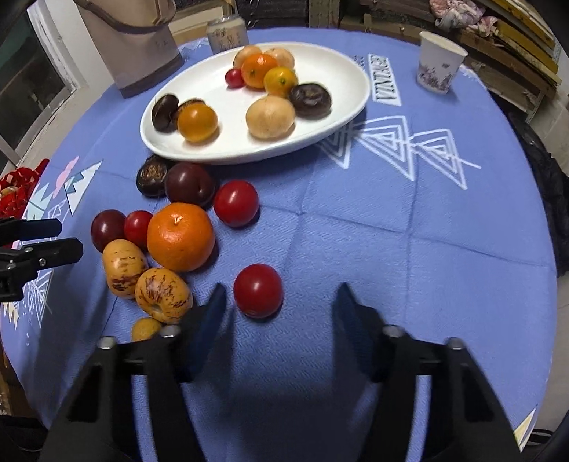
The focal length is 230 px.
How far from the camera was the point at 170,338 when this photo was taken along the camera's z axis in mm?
67

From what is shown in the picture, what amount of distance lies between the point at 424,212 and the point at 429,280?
0.055 m

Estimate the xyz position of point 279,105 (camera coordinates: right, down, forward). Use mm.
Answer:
(-4, -105, 169)

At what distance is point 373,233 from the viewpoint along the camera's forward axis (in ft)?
0.504

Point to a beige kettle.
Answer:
(137, 34)

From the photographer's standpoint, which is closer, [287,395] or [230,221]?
[287,395]

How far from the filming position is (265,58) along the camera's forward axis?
200 mm

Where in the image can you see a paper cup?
(438,62)

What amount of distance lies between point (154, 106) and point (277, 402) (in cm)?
28.9

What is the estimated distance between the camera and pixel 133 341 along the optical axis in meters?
0.115

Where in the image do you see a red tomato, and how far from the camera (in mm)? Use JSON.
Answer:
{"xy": [258, 290], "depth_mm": 120}

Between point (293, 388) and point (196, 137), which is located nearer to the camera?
point (293, 388)

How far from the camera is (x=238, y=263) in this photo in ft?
0.507

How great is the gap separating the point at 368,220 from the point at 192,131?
0.550 ft

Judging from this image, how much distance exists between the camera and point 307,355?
12.5cm

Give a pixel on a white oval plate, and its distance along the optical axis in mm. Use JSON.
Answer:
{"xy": [342, 74], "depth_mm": 217}

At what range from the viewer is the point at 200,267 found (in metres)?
0.156

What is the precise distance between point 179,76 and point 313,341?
35.2cm

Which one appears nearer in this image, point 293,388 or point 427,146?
point 293,388

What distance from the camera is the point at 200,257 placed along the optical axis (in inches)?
5.36

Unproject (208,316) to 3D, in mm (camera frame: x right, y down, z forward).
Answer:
(-33, 37, 89)
